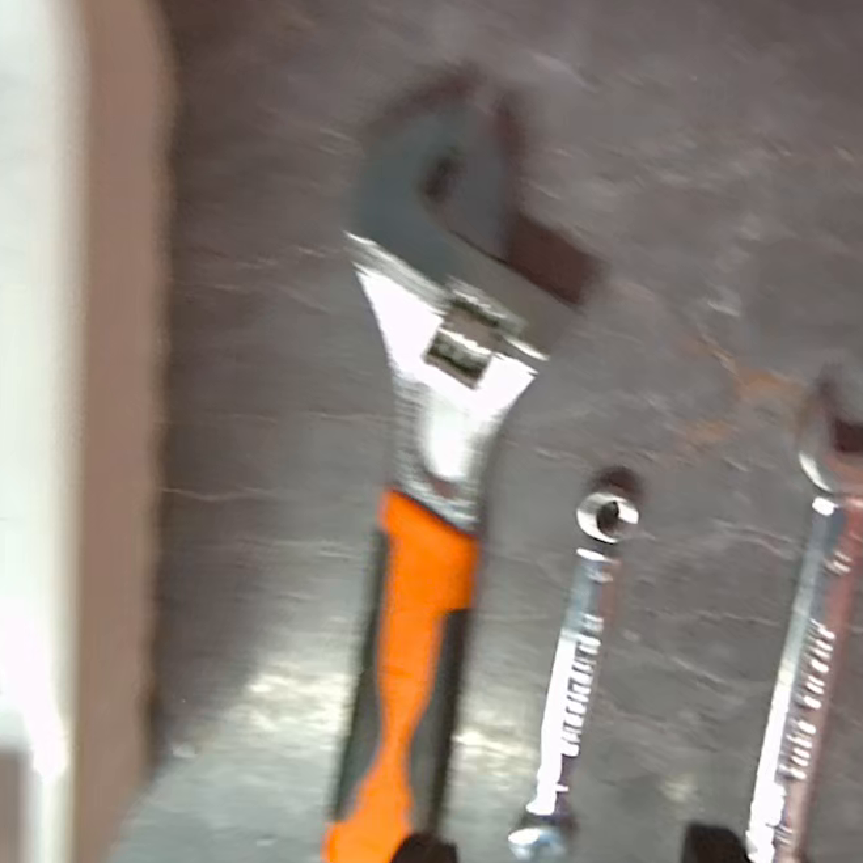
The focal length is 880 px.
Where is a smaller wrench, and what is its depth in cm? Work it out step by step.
Position in the image: (610, 510)
Opposite edges: (537, 861), (616, 471)
Size in the image = √((616 - 537)² + (861 - 471)²) = 398 px
Physical size ≈ 9.9 cm
Distance = focal length · physical size / size in the image = 880 · 9.9 / 398 = 21.9 cm
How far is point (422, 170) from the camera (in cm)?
18.6
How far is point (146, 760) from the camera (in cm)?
21.8
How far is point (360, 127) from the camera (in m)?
0.192
